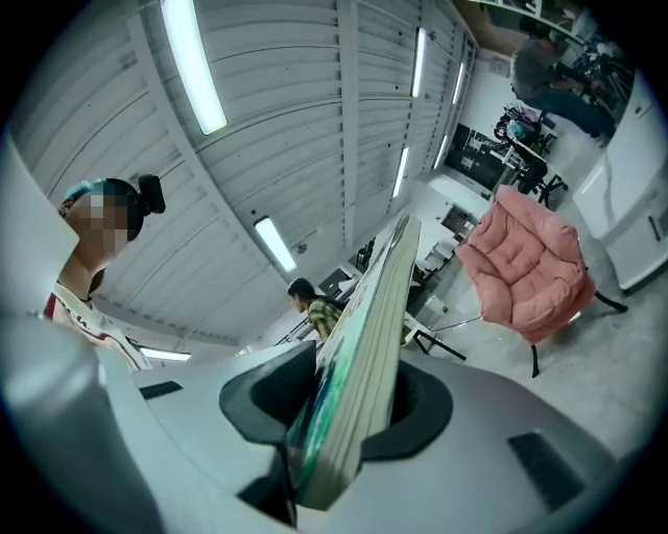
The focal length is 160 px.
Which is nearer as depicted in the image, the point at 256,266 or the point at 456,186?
the point at 256,266

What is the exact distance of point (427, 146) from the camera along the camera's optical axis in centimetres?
342.7

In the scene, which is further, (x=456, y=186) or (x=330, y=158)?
(x=456, y=186)

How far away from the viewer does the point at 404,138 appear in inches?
105.87

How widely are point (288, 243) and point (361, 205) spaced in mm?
1788

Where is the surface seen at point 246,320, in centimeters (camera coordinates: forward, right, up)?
(294.9, -184.8, -110.0)

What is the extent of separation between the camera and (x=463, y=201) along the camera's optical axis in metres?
3.613

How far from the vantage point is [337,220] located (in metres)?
3.077

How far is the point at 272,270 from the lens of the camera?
2472 mm

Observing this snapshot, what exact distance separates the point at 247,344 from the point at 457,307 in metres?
4.419

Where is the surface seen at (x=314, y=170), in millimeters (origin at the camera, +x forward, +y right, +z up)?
(1975, -296, 1336)

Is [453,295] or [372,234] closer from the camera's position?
[453,295]

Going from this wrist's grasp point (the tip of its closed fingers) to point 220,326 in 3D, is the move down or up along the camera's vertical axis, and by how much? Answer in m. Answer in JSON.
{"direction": "down", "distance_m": 1.059}

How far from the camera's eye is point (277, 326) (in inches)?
133.67

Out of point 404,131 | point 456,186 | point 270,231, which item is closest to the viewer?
point 270,231

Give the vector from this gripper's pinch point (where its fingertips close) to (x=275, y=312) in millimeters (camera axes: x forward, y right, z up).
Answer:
(3304, -1383, -965)

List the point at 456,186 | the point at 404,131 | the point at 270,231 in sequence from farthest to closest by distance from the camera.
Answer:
1. the point at 456,186
2. the point at 404,131
3. the point at 270,231

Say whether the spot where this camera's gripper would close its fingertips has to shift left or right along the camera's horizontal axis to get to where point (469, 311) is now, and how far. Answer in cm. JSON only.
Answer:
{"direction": "right", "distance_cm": 200.1}

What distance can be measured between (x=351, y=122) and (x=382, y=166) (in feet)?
4.797

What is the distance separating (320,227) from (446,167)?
4926mm

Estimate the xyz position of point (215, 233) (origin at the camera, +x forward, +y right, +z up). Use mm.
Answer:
(1541, -1377, 395)

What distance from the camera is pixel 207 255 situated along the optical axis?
1.611 meters

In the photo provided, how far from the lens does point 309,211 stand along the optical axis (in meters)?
2.413

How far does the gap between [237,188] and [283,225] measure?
2.874 feet

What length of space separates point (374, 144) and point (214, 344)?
4.717 meters

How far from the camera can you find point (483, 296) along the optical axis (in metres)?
0.675

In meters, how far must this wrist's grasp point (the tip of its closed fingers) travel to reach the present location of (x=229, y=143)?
1.821
